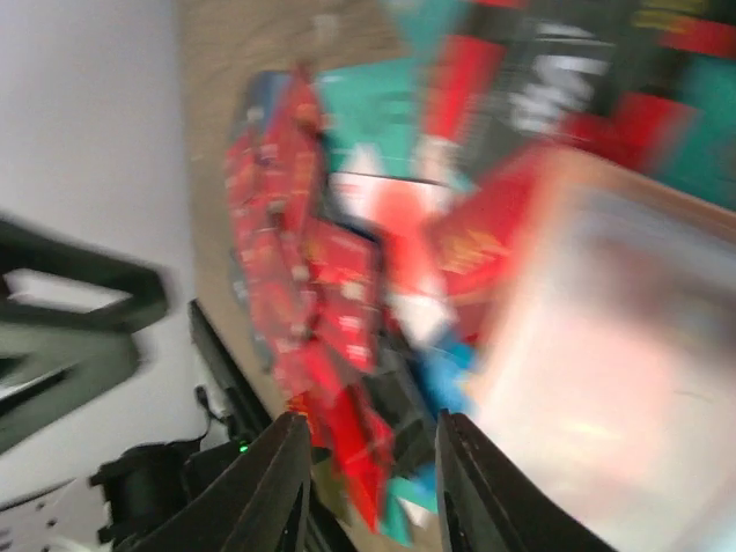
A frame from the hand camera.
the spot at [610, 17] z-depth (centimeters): 11.8
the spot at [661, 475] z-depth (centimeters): 11.1
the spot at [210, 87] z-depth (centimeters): 42.6
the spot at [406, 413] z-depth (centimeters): 21.5
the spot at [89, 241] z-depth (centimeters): 58.8
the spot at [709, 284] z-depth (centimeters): 9.5
